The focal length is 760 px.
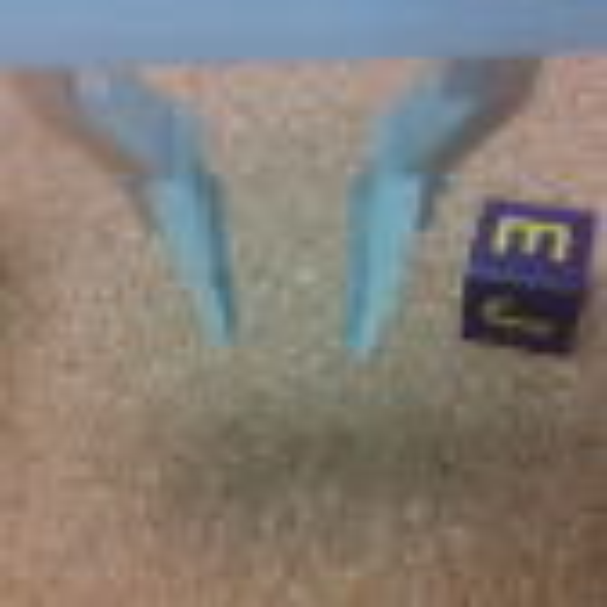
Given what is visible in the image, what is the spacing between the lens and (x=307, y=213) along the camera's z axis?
0.300 m

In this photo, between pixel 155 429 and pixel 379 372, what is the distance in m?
0.076

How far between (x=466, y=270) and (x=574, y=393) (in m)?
0.053

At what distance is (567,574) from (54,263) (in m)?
0.211

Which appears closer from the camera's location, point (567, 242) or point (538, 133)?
point (567, 242)

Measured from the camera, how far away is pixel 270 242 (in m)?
0.293

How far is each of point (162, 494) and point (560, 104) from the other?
226mm

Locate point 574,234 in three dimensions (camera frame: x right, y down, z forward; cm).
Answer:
(8.1, -2.2, 23.6)

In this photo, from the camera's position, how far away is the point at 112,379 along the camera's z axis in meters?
0.262

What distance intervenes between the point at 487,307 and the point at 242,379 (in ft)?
0.277

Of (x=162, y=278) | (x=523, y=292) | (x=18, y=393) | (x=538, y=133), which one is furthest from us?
(x=538, y=133)

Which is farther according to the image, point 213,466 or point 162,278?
point 162,278

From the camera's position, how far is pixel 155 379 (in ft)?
0.854

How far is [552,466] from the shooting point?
0.748 feet

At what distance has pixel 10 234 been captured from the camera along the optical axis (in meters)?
0.309

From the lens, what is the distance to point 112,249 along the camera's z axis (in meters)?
0.299

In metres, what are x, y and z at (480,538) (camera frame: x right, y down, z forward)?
(0.048, 0.066, 0.217)

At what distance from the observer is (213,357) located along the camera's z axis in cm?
26.3

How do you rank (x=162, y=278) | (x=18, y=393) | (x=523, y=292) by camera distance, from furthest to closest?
(x=162, y=278)
(x=18, y=393)
(x=523, y=292)

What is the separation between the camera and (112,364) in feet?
0.871

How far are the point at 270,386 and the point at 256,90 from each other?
159 mm

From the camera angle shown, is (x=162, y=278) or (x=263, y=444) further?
(x=162, y=278)

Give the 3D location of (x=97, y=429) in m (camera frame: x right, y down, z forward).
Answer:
(-0.070, 0.041, 0.250)
